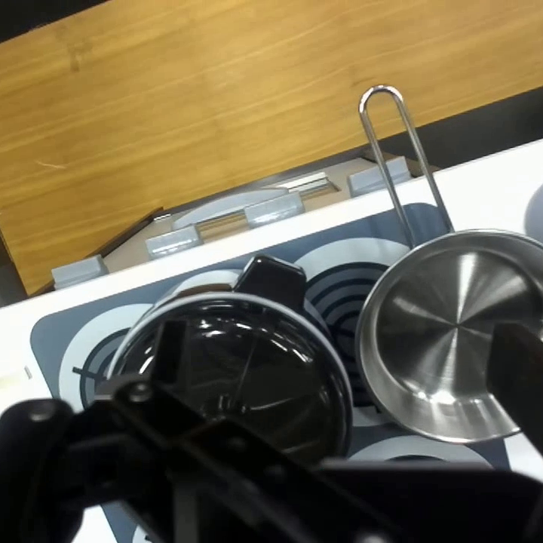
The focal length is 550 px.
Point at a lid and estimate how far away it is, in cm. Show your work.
Location: (247, 364)
Edges: (153, 314), (351, 407)
Apparent span = sqrt((351 - 153)**2 + (407 - 314)**2) = 219 px
Real span ~ 10.4 cm
Depth = focal length * real span / apparent span = 550 * 10.4 / 219 = 26.1 cm
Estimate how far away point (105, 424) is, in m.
0.113
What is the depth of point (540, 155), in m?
0.288
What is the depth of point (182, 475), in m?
0.094
